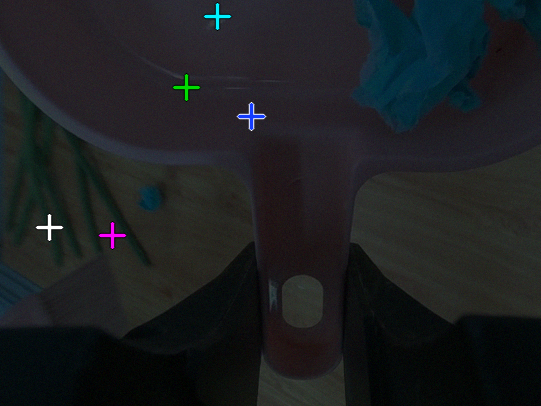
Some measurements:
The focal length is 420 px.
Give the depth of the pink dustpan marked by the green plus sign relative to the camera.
118 mm
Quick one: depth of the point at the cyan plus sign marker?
114 mm
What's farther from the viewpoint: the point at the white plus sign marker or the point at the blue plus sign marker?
The point at the white plus sign marker
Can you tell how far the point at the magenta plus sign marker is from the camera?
585 mm
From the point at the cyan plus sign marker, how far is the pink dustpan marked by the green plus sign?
21 mm
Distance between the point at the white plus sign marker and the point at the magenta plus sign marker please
116 mm
